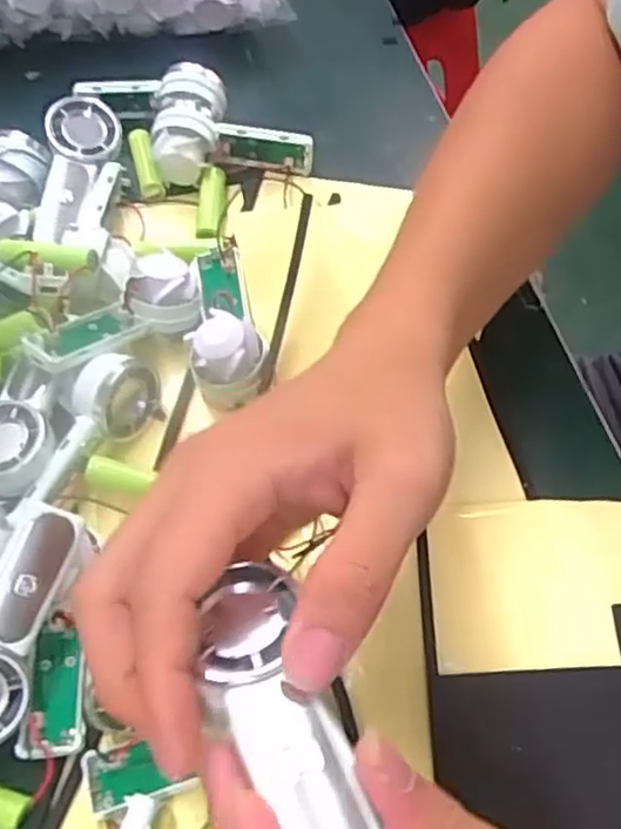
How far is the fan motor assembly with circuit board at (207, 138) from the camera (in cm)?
47.1
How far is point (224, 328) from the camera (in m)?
0.383
